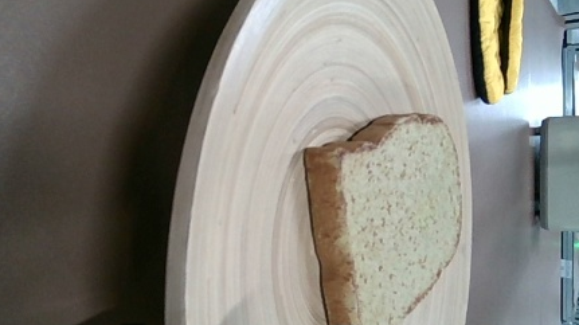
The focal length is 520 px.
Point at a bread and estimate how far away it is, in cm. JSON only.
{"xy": [383, 187], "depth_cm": 27.7}
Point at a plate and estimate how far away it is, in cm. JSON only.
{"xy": [333, 43], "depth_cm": 24.8}
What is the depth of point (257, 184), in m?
0.21
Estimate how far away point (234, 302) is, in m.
0.19
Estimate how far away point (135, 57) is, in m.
0.18
